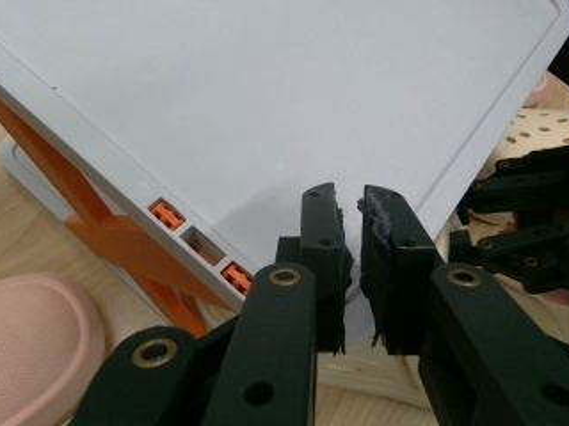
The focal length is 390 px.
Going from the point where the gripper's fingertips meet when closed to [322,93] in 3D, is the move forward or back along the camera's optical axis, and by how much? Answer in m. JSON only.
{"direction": "forward", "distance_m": 0.019}

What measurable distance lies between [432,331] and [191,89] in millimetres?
90

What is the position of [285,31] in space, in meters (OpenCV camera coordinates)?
(0.001, -0.066, 0.141)

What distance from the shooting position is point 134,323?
25.3 cm

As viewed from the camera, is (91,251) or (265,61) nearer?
(265,61)

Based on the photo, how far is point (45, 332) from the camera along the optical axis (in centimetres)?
21.8

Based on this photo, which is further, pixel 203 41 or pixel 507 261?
pixel 507 261

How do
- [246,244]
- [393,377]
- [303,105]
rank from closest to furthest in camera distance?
1. [246,244]
2. [303,105]
3. [393,377]

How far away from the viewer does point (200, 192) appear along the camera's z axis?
0.324ft

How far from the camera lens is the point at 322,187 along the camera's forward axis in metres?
0.10

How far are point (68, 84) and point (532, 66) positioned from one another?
18.4 centimetres

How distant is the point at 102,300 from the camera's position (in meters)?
0.26

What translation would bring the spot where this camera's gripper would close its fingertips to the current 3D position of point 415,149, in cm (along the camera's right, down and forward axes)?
(2.6, -2.3, 1.5)

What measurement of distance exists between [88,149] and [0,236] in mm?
223

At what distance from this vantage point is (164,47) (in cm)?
11.9

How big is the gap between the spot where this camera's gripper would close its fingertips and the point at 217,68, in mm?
61

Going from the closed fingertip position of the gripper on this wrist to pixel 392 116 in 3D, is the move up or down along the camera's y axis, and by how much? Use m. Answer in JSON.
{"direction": "up", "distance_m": 0.036}

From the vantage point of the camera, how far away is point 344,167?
0.375 feet

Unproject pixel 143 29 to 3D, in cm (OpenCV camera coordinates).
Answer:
(-4.3, -5.6, 12.0)

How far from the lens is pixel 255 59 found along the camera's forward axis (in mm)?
128

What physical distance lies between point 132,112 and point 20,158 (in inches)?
9.21

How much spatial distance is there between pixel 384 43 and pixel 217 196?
0.341 feet

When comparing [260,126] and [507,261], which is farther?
[507,261]

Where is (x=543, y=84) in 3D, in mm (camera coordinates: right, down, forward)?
(283, -141, 400)

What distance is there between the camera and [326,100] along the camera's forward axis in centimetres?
12.8

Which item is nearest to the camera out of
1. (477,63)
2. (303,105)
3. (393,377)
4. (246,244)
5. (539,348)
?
(539,348)

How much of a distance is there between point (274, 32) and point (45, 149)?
0.09 meters
